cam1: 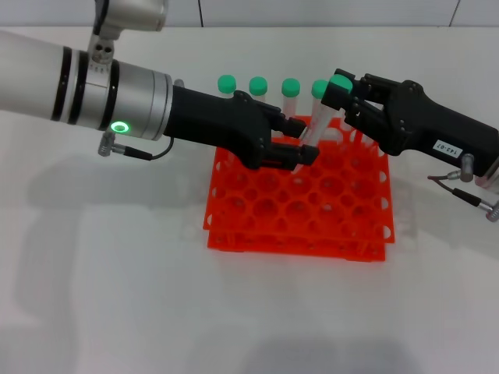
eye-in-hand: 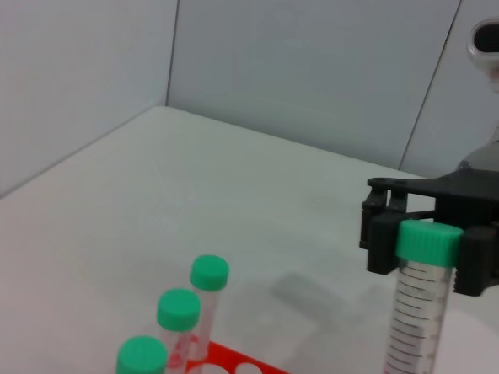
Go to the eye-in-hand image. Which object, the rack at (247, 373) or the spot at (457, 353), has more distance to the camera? The spot at (457, 353).
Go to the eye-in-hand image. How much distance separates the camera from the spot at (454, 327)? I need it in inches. 18.6 inches.
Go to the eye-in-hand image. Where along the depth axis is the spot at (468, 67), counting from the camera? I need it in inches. 27.5 inches.
